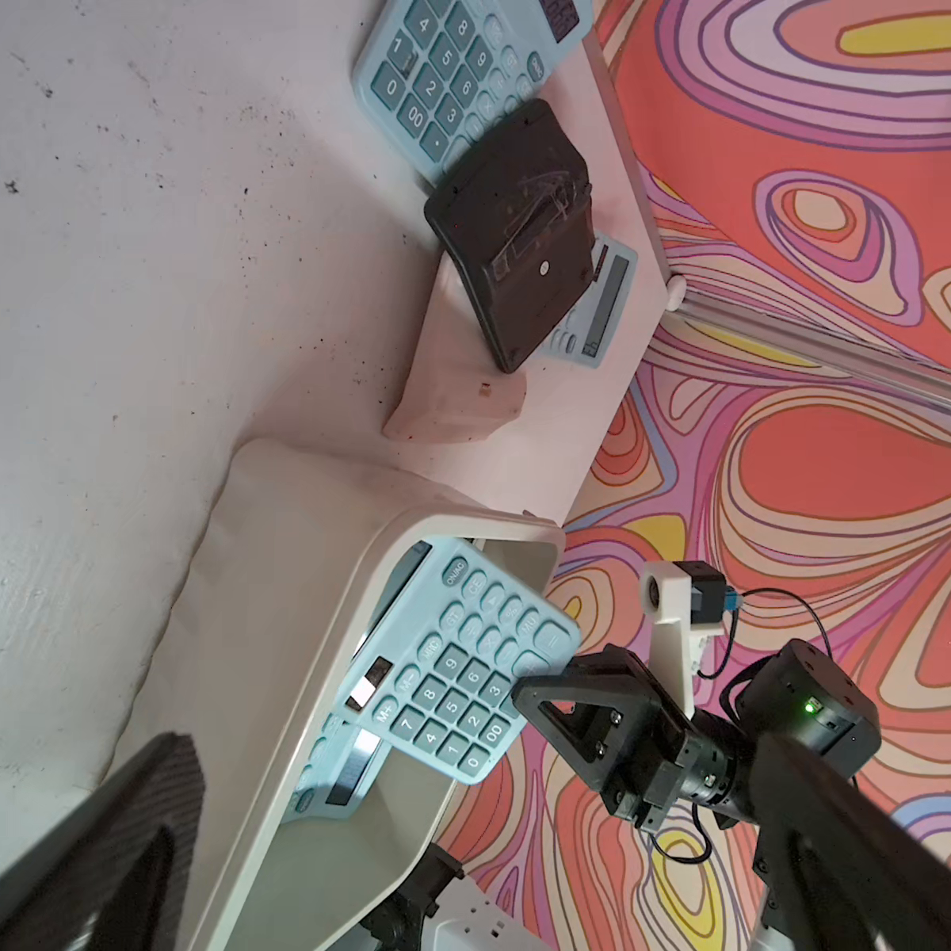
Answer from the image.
What's the fingertip-to-target distance if the target is the calculator at (467, 632)? roughly 9.1 inches
